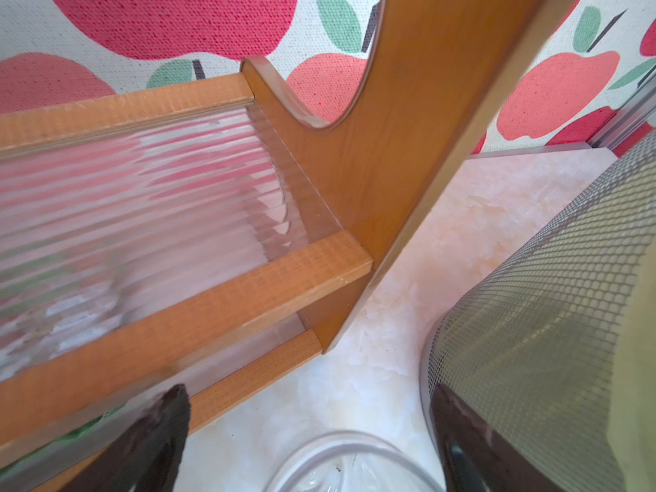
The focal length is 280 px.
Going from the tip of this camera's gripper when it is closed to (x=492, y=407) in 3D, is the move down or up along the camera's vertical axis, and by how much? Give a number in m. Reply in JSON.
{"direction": "down", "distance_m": 0.038}

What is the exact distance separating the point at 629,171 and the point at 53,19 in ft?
1.183

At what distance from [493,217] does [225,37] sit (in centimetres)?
36.9

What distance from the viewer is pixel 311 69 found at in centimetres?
28.8

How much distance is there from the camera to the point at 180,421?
86 millimetres

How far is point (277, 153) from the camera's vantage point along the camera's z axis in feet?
0.492

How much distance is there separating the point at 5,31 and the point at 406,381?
0.410 m

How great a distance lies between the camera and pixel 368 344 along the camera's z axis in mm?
262

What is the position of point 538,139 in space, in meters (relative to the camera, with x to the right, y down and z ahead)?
(0.372, -0.178, 0.510)

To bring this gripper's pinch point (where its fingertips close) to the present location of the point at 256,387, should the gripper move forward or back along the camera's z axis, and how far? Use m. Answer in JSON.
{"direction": "forward", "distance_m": 0.112}

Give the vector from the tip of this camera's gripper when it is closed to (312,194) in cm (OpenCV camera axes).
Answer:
(-0.2, -7.3, 4.1)

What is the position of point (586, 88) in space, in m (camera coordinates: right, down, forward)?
(0.399, -0.230, 0.450)

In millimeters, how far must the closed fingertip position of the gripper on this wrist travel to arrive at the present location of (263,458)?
151

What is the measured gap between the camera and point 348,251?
11.7 cm

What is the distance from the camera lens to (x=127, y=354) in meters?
0.083

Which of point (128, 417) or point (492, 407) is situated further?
point (128, 417)

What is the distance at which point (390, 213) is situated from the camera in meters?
0.098

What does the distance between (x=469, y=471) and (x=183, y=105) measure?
194 mm

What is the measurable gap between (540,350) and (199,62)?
31.9cm

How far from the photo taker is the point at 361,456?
0.708 ft

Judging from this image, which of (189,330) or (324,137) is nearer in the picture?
(189,330)

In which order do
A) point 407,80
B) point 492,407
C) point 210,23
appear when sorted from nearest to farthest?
point 407,80 → point 492,407 → point 210,23

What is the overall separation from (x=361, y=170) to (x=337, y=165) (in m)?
0.015

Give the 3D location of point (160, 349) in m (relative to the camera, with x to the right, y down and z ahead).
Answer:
(-0.054, 0.031, 0.086)

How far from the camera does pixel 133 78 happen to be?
9.24 inches

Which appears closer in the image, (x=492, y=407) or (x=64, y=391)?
(x=64, y=391)

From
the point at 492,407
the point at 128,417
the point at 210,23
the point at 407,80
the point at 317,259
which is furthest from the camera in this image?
the point at 210,23
